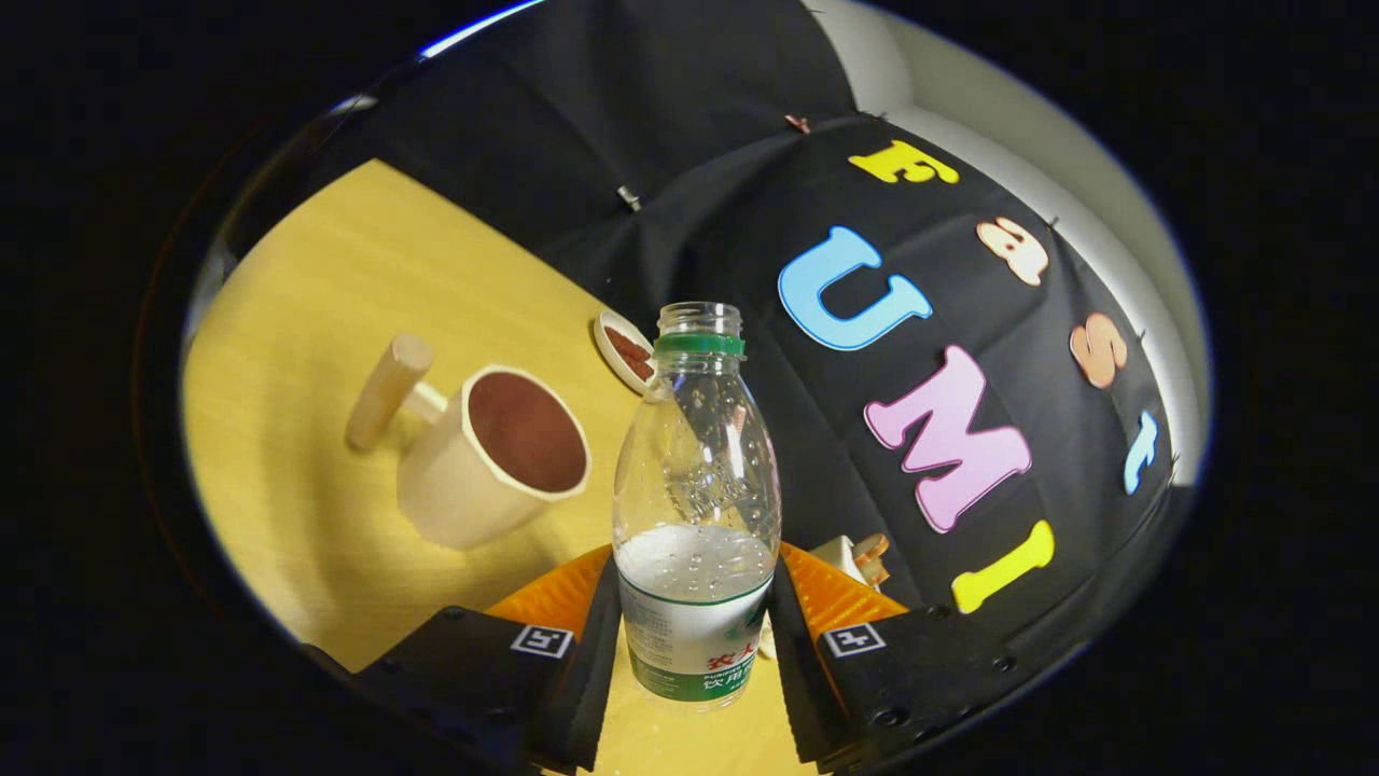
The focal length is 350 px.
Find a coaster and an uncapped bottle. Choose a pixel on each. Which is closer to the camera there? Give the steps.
Coaster: pixel (625, 350), depth ≈ 62.0 cm
Uncapped bottle: pixel (697, 506), depth ≈ 9.9 cm
Comparison: 9.9 < 62.0
Closer: uncapped bottle
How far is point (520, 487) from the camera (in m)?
0.124
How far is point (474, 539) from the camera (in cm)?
14.5
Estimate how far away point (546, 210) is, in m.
0.868
